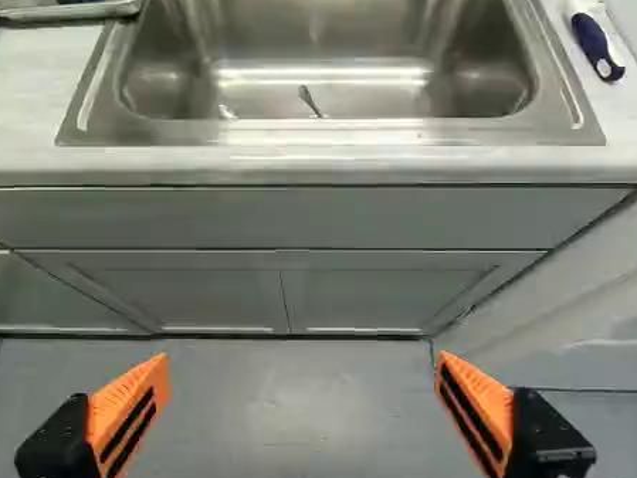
What is the distance between the camera and the spot at (318, 81)?
80.2 cm
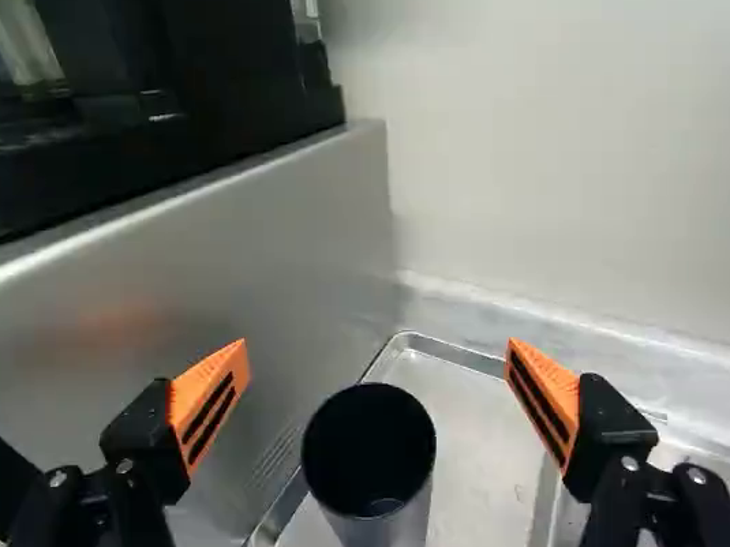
What is the distance between the camera and the spot at (104, 169)?
16.7 cm
